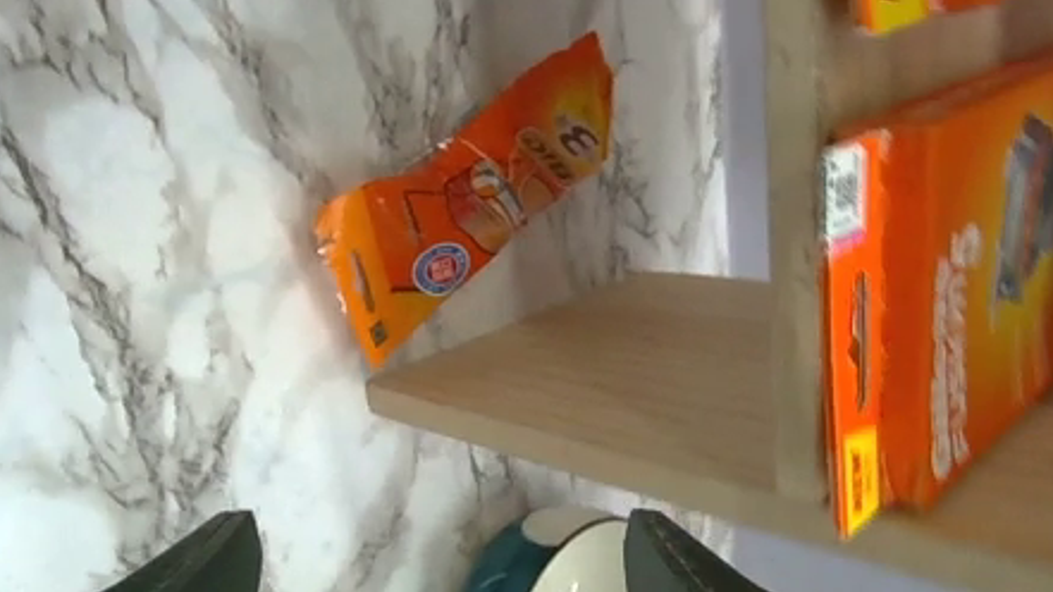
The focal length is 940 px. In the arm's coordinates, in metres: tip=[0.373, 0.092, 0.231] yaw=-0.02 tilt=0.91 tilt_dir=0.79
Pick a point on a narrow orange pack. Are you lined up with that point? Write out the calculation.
Narrow orange pack: pixel (404, 239)
Where the gripper would land, going straight down: (7, 345)
Error right in the picture ≈ 0.147 m
Error up in the picture ≈ 0.027 m
Picture right, in the arm's axes = (cos(yaw), sin(yaw)) = (cos(-0.02), sin(-0.02)) = (1.000, -0.020)
Picture up, in the arm's axes = (-sin(yaw), cos(yaw)) = (0.020, 1.000)
Move = error right · picture right + error up · picture up = 0.147 · (1.000, -0.020) + 0.027 · (0.020, 1.000) = (0.148, 0.024) m
New position = tip + move = (0.373, 0.092) + (0.148, 0.024) = (0.521, 0.116) m
Length of the move = √(0.148² + 0.024²) = 0.150 m
Lined up (within 0.02 m)? 0.150 ≥ 0.02, so no
